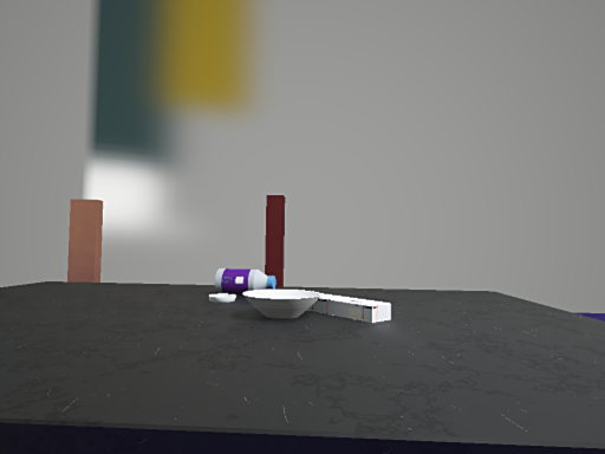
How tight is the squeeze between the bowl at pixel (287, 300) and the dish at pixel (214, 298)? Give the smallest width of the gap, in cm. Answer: 12.7
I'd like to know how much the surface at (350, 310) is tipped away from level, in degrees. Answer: 90
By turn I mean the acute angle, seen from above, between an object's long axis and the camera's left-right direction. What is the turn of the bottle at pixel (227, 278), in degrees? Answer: 10
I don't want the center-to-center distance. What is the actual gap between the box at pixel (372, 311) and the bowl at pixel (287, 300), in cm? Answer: 1.2
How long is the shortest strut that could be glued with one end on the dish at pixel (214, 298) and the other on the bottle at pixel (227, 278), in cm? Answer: 4.3
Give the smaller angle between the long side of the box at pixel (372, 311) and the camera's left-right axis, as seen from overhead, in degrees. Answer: 49
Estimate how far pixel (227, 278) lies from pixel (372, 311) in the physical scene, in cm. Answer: 39.5
